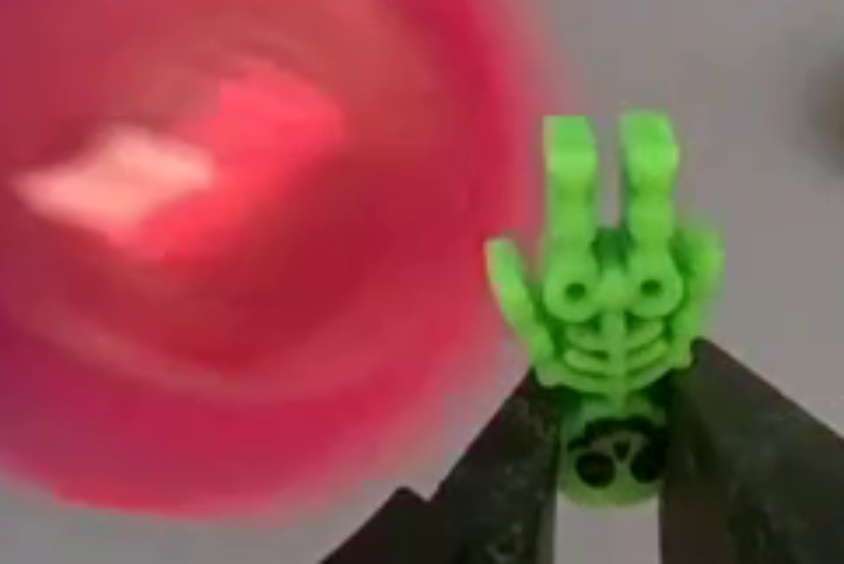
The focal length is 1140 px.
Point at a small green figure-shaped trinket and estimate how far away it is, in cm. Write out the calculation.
Pixel: (604, 271)
Opposite edges: (520, 335), (718, 266)
Span in the image = sqrt((718 - 520)^2 + (335 - 266)^2) = 210 px
Physical span: about 1.9 cm
Depth = focal length * physical span / span in the image = 1140 * 1.9 / 210 = 10.3 cm
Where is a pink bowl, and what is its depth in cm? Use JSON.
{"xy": [166, 155], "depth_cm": 22.2}
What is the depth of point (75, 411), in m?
0.212
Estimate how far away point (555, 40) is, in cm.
23.6
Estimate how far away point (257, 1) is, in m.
0.226
